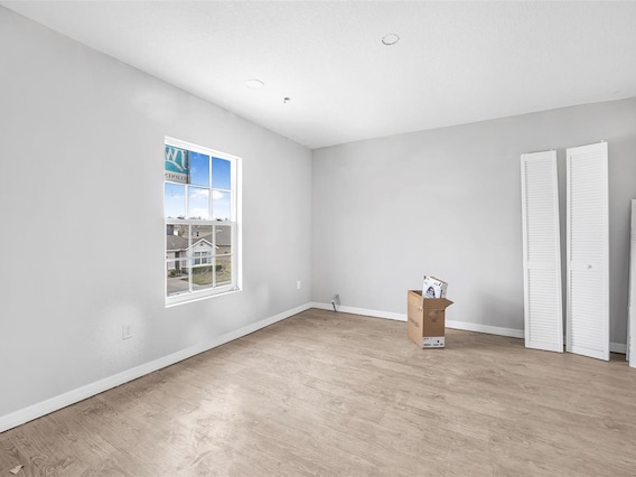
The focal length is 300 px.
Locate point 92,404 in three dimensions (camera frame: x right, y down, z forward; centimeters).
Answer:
(-163, 120, 215)

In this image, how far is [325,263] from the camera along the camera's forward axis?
4967 millimetres

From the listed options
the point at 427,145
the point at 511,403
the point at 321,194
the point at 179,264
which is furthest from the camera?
the point at 321,194

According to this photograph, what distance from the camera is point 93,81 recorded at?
2.28 meters

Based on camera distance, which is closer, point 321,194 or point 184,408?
point 184,408

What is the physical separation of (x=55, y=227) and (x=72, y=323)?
694 mm

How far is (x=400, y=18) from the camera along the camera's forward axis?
6.54 feet

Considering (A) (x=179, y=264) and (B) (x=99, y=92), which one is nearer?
(B) (x=99, y=92)

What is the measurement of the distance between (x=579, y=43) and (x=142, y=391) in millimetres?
4248

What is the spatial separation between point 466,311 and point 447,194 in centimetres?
156

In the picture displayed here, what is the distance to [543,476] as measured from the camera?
1534 mm

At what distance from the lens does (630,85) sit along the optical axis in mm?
2902

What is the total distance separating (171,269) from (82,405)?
4.15ft

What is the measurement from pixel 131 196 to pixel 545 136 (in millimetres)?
4401

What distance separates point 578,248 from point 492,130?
1654 mm

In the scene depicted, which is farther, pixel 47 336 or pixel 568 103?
pixel 568 103

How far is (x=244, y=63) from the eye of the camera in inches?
98.5

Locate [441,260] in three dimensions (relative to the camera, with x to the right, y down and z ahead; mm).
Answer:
(1668, 294, 4089)

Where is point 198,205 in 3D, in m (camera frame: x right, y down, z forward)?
(-1.30, -0.36, 3.26)

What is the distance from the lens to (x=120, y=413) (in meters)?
2.05

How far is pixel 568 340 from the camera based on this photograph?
3.21 metres

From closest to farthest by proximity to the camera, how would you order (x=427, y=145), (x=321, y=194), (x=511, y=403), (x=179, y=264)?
(x=511, y=403) < (x=179, y=264) < (x=427, y=145) < (x=321, y=194)

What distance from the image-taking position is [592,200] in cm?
306
